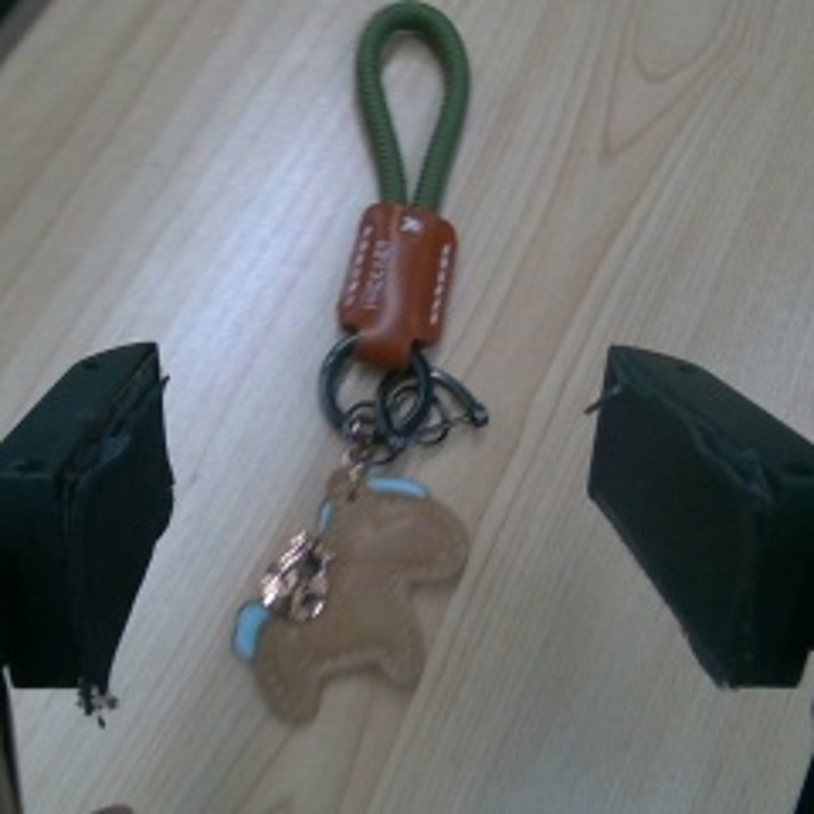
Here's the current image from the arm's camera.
How far is it from the brown leather tag located at (401, 259) over to the tan felt charm located at (391, 534)?
2.6 inches
gripper aperture needed for the brown leather tag located at (401, 259)?
0.9 inches
The brown leather tag located at (401, 259), length end to end?
1.6 inches
What distance separates the brown leather tag located at (401, 259) from the camera?
7.1 inches
